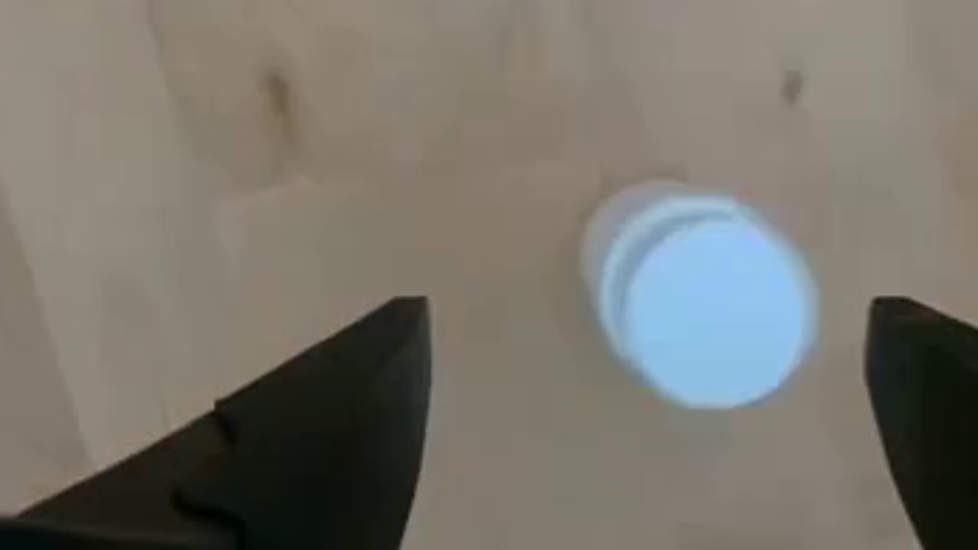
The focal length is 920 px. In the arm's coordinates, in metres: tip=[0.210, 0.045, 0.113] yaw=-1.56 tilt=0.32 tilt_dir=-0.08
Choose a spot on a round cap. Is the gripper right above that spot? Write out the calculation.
Round cap: at (717, 286)
Spot straight below the gripper: (587, 231)
Gap right in the picture ≈ 0.019 m
Gap up in the picture ≈ -0.003 m
Picture right, in the arm's axes = (cos(yaw), sin(yaw)) = (cos(-1.56), sin(-1.56)) = (0.011, -1.000)
Picture up, in the arm's axes = (-sin(yaw), cos(yaw)) = (1.000, 0.011)
Move = gap right × picture right + gap up × picture up = 0.019 × (0.011, -1.000) + (-0.003) × (1.000, 0.011) = (-0.003, -0.019) m
New position = tip + move = (0.210, 0.045) + (-0.003, -0.019) = (0.207, 0.026) m
Length of the move = √((-0.003)² + (-0.019)²) = 0.019 m
Lined up (within 0.02 m)? 0.019 < 0.02, so yes
